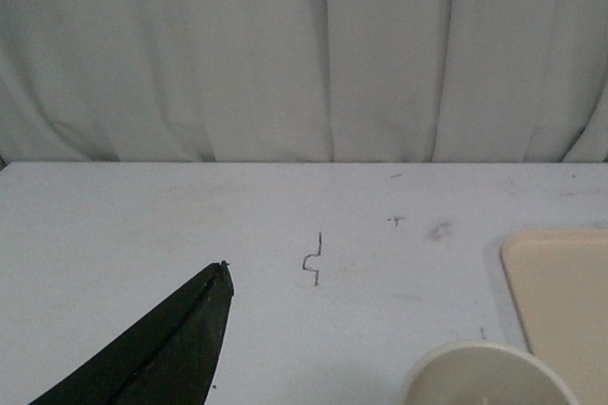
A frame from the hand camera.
Q: Camera-to-mug range (m)? A rough figure will do.
A: about 0.30 m
Q: Give me the side offset to the mug, measured from the fingertips. Give it in m. A rough figure will do.
A: 0.06 m right
Q: Estimate the vertical offset, in the gripper's frame, from the end-effector axis to the mug. Give it in m. A rough figure will do.
A: 0.21 m down
